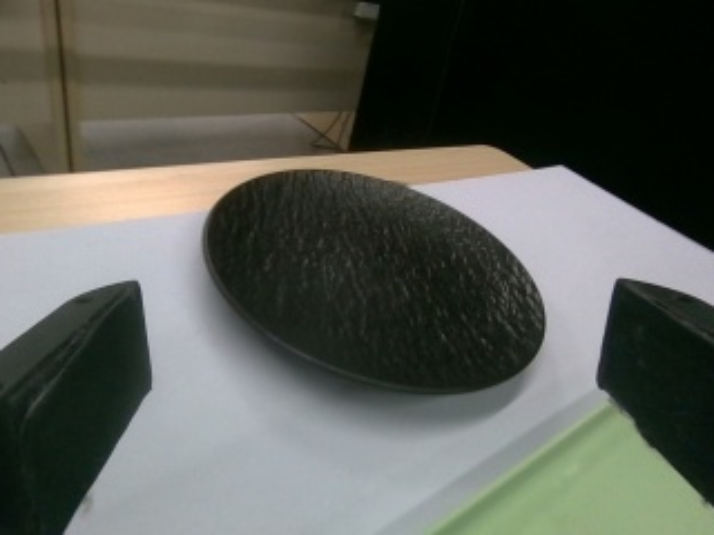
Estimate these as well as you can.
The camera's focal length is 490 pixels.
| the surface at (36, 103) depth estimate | 45.7 inches. |
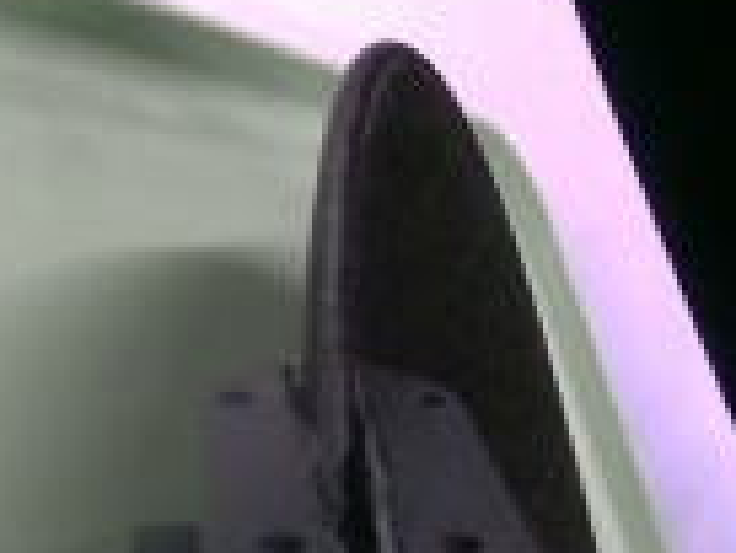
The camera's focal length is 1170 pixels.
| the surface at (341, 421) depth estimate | 4.1 inches. |
